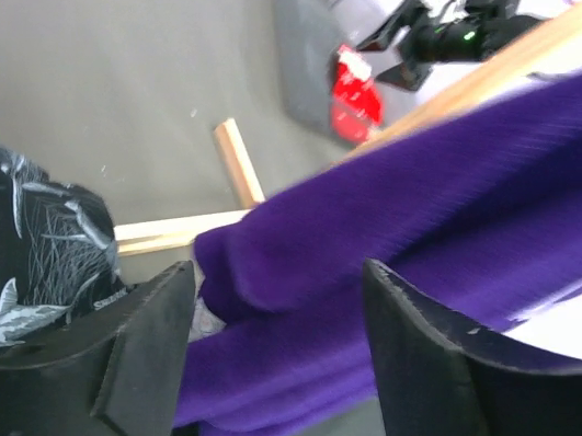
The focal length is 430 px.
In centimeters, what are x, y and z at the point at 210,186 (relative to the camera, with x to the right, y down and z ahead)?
(-9.3, -3.6, 49.6)

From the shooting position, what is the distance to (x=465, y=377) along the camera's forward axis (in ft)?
0.21

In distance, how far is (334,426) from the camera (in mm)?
468

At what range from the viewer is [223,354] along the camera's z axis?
0.19 m

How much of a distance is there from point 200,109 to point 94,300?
0.31 metres

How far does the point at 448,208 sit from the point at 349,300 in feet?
0.17

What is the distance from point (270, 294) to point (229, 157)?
36.7cm

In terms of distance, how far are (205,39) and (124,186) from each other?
0.30m

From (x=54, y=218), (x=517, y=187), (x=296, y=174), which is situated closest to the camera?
(x=517, y=187)

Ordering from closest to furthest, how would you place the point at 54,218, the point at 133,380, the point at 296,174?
the point at 133,380, the point at 54,218, the point at 296,174

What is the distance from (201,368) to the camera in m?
0.19

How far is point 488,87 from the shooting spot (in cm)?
33.3

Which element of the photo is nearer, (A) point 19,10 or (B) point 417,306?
(B) point 417,306

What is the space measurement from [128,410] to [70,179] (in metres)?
0.35

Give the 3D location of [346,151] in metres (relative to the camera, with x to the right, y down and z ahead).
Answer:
(0.097, -0.116, 0.752)

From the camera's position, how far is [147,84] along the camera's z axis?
49.2 cm

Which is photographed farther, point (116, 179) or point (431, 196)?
point (116, 179)

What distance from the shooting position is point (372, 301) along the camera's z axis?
12.8 centimetres

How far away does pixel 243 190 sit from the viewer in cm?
51.7

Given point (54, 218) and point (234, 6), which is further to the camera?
point (234, 6)

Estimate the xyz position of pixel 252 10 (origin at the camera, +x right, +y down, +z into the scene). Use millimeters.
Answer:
(-67, -361, 735)

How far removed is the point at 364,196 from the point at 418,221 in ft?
0.08

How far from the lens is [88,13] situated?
47.3cm
